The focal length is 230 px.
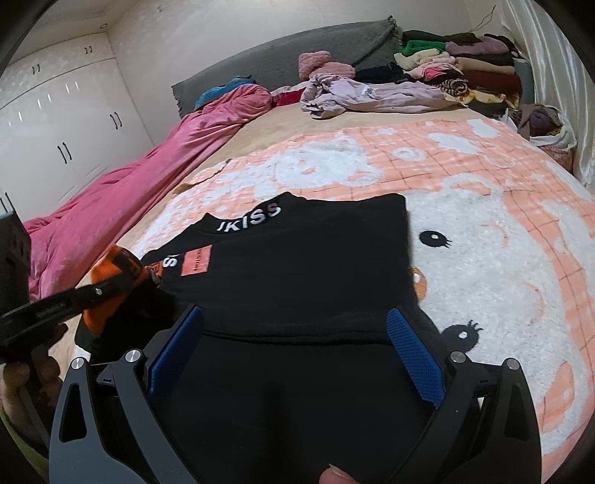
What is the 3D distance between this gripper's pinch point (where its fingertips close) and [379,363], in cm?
7.2

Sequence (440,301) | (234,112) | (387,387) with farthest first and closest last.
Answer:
(234,112) → (440,301) → (387,387)

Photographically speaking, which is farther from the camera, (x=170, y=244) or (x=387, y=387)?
(x=170, y=244)

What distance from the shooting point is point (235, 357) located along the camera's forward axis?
168 millimetres

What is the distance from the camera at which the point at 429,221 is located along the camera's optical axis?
22.7 cm

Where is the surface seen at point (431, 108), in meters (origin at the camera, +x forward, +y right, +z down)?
(0.558, 0.449, -0.454)

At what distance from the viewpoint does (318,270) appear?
0.211 metres

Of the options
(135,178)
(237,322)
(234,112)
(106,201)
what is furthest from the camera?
(234,112)

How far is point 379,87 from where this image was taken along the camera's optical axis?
1028mm

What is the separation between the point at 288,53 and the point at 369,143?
1.704m

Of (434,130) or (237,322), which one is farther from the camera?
(434,130)

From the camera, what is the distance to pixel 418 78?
106.3cm

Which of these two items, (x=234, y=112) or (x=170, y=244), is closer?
(x=170, y=244)

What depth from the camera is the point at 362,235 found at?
223mm

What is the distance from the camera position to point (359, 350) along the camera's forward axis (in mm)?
145

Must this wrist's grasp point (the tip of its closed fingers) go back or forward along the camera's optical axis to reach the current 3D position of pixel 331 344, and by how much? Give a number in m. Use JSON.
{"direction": "forward", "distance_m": 0.027}

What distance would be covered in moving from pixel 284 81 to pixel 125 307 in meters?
1.980

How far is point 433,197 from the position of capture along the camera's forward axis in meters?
0.250

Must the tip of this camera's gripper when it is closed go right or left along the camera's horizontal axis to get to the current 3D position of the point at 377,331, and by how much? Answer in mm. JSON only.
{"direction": "right", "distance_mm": 58}

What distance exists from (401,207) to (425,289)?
0.094 metres

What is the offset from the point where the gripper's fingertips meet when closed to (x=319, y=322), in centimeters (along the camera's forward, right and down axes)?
(4.4, 1.7, 2.4)

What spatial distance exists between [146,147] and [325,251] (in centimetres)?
302.3

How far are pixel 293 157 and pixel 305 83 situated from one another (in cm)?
132.8

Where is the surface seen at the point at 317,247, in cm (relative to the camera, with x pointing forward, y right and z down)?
(23.3, 2.2, 0.2)

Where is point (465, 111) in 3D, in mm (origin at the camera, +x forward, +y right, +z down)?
(511, 577, -452)

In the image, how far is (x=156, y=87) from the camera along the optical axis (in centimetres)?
176.6

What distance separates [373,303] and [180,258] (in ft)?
0.820
